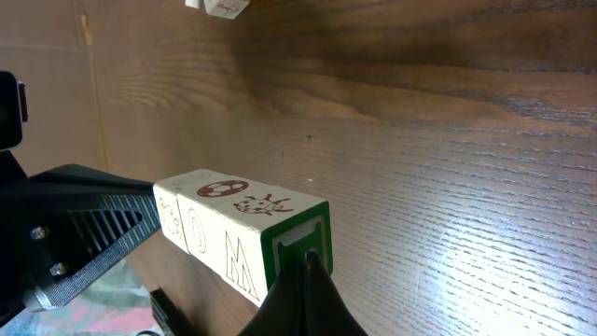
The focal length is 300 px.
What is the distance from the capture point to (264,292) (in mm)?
96

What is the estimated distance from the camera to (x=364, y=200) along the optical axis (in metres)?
0.21

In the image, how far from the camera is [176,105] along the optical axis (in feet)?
1.40

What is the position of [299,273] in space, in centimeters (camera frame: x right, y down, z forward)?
(0.1, 2.9, 8.1)

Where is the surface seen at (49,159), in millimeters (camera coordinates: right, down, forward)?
(-666, -21, 811)

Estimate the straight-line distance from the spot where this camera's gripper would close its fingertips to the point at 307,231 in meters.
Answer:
0.02

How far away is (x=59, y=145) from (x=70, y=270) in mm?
852

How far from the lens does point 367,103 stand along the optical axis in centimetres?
19.7

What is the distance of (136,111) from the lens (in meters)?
0.57

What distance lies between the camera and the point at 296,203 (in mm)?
111

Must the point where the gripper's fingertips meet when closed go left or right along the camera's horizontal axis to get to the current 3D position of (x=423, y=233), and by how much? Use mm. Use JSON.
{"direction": "right", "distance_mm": 78}

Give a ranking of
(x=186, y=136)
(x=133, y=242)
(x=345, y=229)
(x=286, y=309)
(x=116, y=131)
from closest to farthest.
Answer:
(x=286, y=309) → (x=133, y=242) → (x=345, y=229) → (x=186, y=136) → (x=116, y=131)

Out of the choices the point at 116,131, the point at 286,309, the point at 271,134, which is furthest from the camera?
the point at 116,131

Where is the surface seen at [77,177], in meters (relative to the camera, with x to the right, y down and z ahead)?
(-0.121, 0.006, 0.167)

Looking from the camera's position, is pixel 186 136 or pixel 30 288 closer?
pixel 30 288

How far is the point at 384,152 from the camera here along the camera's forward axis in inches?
7.60

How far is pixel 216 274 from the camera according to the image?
0.42 m

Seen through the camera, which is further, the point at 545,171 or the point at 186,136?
the point at 186,136

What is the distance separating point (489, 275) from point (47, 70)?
1.00 meters

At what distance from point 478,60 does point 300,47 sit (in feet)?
0.42

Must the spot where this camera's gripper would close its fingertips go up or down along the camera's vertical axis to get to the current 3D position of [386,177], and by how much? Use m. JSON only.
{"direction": "up", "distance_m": 0.028}

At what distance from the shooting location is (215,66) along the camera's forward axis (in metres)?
0.33

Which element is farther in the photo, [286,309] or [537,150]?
[537,150]

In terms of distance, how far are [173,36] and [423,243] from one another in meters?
0.39

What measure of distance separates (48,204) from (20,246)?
24 mm

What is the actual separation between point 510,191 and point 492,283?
0.167ft

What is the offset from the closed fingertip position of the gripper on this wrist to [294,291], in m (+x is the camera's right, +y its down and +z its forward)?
(0.000, -0.006, -0.024)
